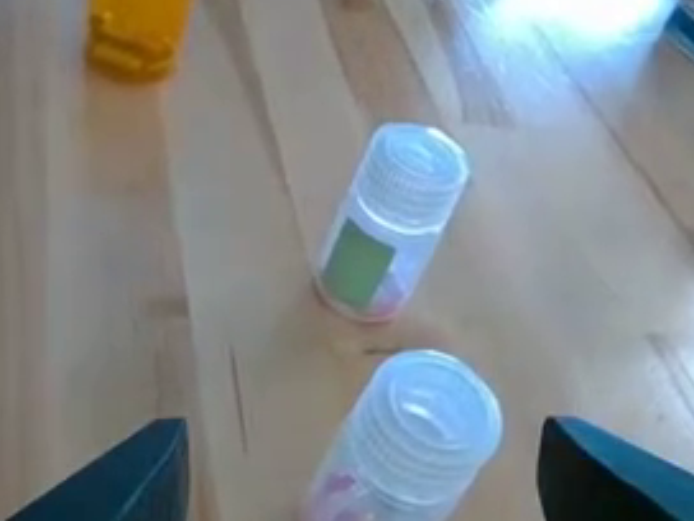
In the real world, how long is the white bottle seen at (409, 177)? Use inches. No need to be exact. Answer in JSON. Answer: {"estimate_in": 3}
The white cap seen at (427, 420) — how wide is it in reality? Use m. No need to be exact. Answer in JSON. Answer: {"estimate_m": 0.03}
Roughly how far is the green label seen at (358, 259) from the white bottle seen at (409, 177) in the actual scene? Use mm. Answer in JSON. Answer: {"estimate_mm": 34}
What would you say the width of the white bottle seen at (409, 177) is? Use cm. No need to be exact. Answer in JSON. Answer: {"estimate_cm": 3}
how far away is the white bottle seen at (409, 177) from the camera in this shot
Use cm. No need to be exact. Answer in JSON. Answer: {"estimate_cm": 25}
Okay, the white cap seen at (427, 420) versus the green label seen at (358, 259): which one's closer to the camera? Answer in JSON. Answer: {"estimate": "white cap"}
